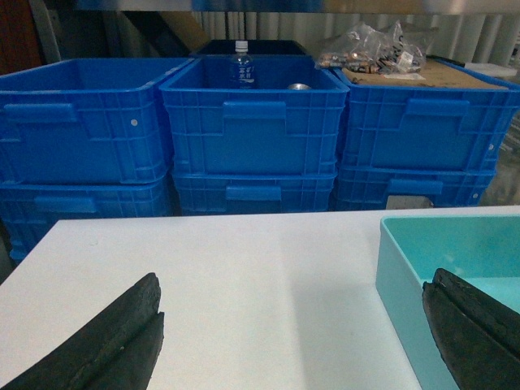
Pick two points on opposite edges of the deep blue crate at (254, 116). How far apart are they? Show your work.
Real span ≈ 28.4 cm
Endpoints: (170, 116), (339, 116)
Apparent span = 339 − 170 = 169 px
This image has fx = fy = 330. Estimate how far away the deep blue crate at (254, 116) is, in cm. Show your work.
Depth = focal length × real span / apparent span = 330 × 28.4 / 169 = 55.5 cm
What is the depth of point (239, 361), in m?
0.344
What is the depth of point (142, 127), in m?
0.519
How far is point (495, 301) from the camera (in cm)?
8.4
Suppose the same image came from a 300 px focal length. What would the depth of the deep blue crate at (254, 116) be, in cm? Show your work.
Depth = focal length × real span / apparent span = 300 × 28.4 / 169 = 50.4 cm
